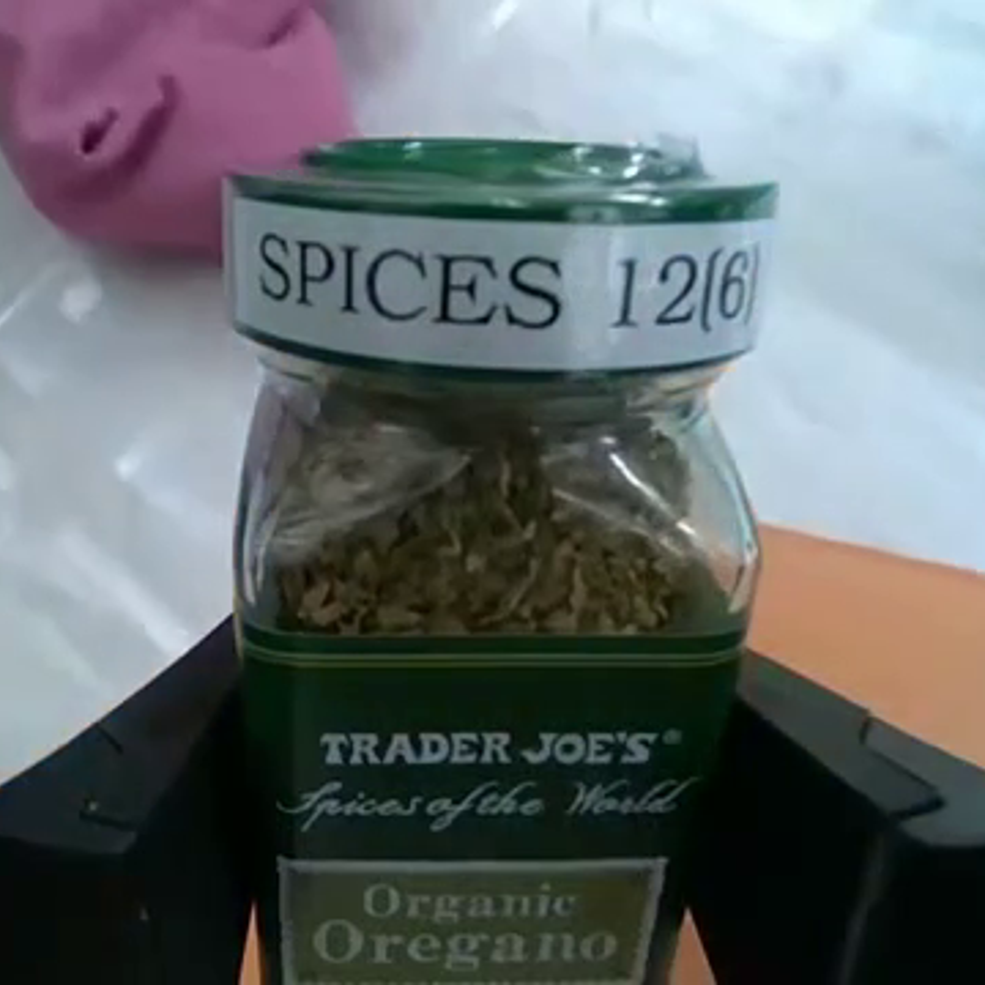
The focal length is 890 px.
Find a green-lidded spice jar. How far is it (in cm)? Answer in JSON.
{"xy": [502, 288], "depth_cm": 5.9}
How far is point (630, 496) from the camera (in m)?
0.07
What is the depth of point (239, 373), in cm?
22.7
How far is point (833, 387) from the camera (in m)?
0.20
